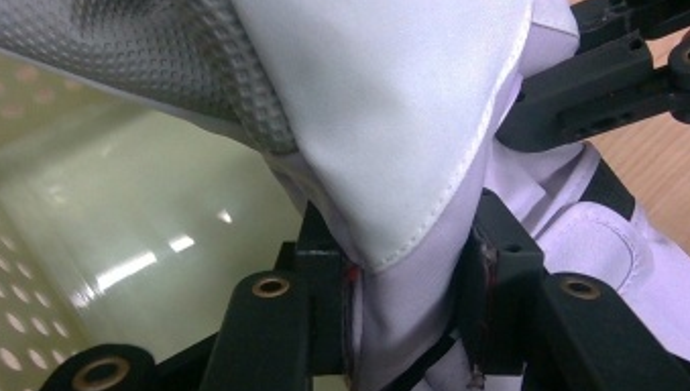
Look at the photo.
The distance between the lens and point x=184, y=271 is 21.1 cm.
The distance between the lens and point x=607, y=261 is 9.7 cm.
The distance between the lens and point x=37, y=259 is 20.2 cm.
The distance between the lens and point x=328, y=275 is 7.8 cm.
